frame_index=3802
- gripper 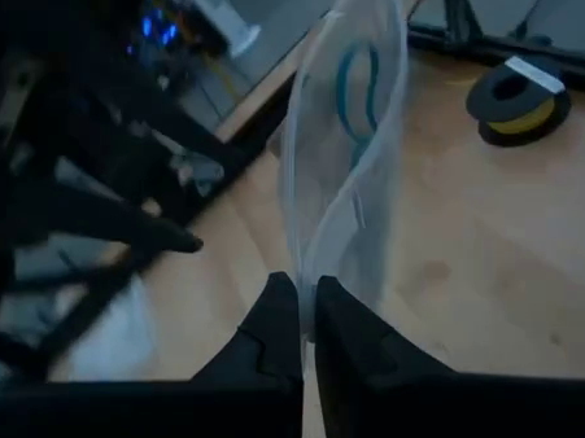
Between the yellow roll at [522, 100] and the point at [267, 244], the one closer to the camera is the yellow roll at [522, 100].
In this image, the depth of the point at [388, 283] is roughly 35.8 cm.
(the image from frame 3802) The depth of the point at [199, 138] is 13.4 cm.
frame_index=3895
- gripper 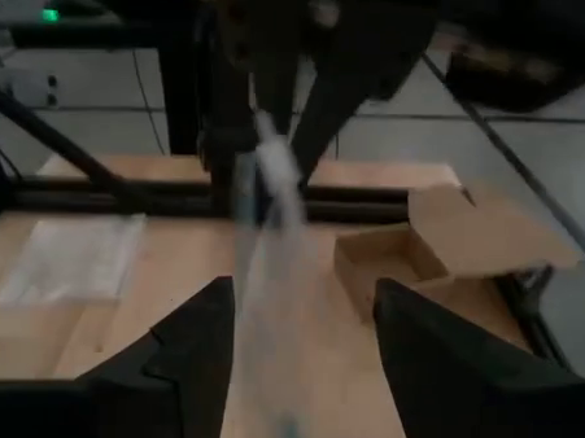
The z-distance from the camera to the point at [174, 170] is 72.9 cm.
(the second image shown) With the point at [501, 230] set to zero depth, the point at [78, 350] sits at -10.8 cm.
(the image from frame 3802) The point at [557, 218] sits 30.4 cm from the camera.
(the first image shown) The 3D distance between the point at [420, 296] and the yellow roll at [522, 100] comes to 16.9 cm.
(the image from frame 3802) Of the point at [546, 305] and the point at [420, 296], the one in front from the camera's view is the point at [546, 305].
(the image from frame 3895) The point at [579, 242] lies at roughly 177.8 cm from the camera.
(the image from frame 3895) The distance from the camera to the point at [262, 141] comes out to 14.3 cm.
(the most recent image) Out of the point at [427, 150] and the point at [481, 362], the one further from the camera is the point at [427, 150].
